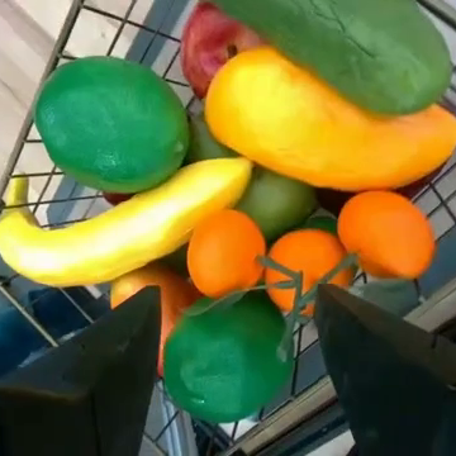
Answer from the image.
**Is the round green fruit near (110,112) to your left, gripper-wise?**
Yes.

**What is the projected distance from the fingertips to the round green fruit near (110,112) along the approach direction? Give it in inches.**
4 inches along the approach axis.

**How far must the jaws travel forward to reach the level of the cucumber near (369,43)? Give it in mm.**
It's 55 millimetres.

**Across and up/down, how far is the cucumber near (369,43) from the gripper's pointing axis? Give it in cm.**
You'd move 5 centimetres to the right and 7 centimetres up.

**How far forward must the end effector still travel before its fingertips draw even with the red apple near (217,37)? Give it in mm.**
About 153 millimetres.

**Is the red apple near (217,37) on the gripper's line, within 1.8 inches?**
No.

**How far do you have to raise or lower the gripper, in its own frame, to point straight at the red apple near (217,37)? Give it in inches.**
It's 3 inches up.

